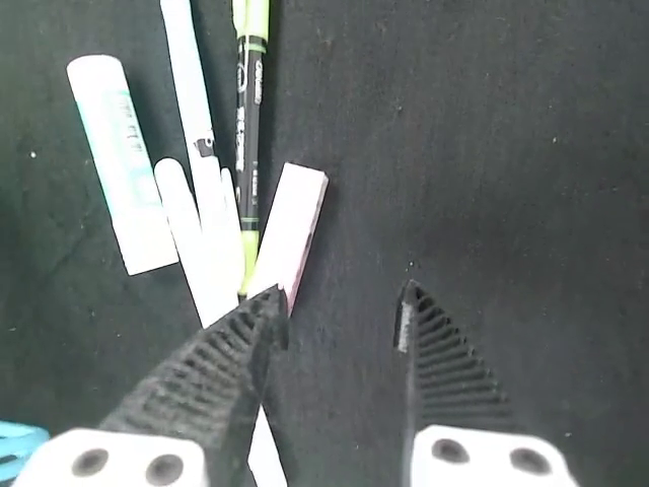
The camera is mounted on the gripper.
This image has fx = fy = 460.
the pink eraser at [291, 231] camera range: 18 cm
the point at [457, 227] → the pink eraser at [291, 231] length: 7 cm
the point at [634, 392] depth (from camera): 19 cm
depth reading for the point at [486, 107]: 18 cm
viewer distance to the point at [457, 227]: 19 cm
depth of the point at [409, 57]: 18 cm
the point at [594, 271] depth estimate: 19 cm
